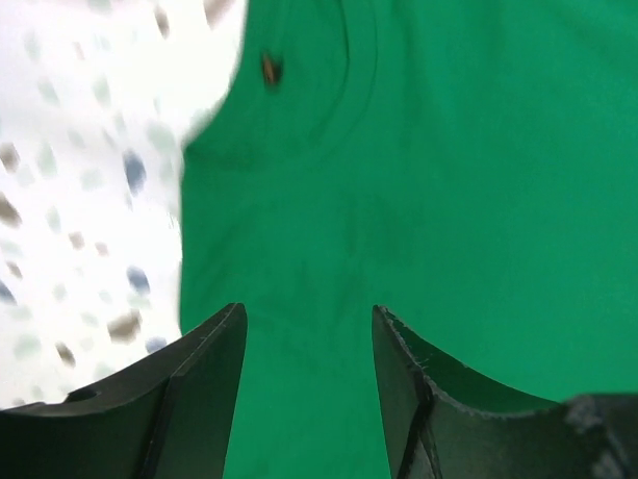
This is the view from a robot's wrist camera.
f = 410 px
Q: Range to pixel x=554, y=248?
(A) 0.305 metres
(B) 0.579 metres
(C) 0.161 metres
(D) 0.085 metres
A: (A) 0.305 metres
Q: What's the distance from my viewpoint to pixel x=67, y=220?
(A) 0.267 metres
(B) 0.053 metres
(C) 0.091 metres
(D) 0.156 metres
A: (A) 0.267 metres
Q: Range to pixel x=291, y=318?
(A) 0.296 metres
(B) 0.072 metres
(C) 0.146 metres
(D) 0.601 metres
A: (A) 0.296 metres
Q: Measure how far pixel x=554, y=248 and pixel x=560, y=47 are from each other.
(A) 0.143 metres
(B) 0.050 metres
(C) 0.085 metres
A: (A) 0.143 metres
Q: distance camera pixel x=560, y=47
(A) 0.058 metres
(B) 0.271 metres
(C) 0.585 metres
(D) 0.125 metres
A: (B) 0.271 metres
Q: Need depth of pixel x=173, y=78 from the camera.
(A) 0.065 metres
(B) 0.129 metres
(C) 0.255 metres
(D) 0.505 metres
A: (C) 0.255 metres
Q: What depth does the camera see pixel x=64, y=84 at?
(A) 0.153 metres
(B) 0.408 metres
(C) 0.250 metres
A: (C) 0.250 metres
